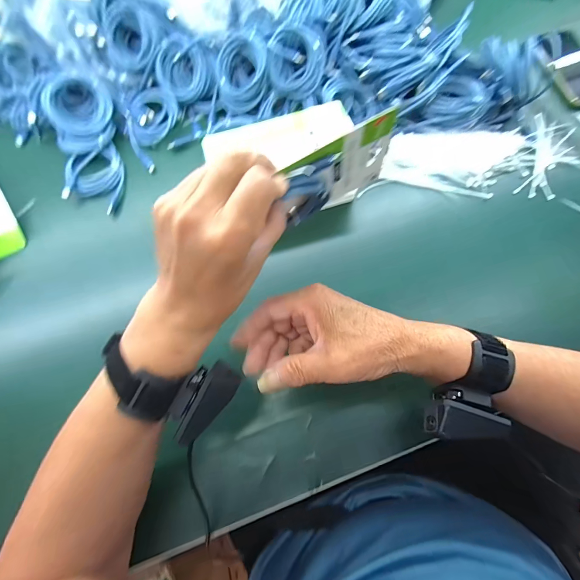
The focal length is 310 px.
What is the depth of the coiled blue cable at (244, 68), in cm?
46.6
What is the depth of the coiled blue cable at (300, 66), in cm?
44.9
